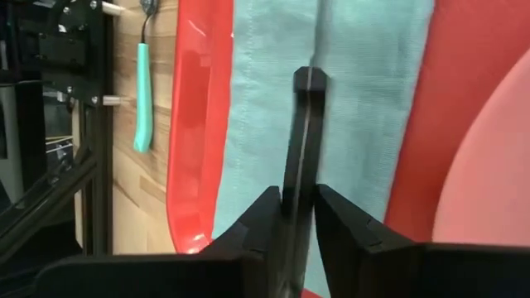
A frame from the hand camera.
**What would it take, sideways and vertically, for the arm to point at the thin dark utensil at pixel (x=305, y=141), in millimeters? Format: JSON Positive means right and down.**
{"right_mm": 2, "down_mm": -25}

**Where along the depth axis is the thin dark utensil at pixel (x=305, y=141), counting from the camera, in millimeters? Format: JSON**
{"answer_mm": 95}

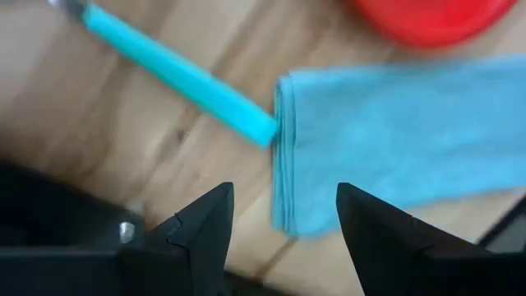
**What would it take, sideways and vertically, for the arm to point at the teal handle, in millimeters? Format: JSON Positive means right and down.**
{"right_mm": -55, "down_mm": -43}

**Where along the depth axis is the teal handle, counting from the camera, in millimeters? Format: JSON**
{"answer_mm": 145}

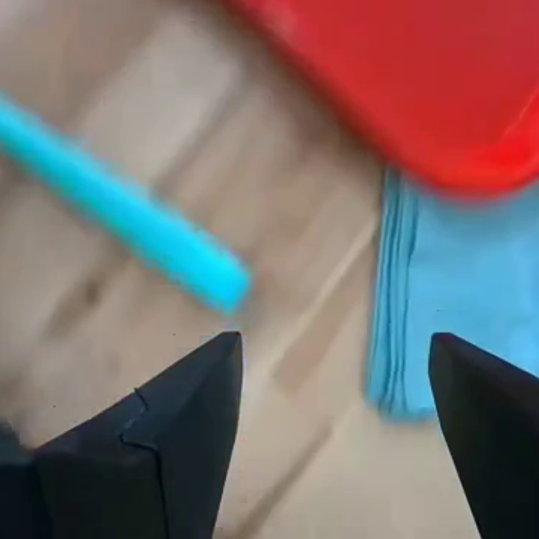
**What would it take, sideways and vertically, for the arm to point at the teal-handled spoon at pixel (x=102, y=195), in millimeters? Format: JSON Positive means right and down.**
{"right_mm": -80, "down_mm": -23}

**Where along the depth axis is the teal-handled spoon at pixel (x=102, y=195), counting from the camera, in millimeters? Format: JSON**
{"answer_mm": 171}

